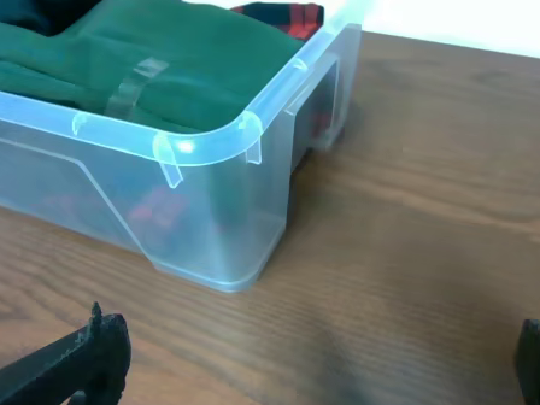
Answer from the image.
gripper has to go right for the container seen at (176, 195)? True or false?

False

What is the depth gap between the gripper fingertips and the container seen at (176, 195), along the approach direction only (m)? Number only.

0.106

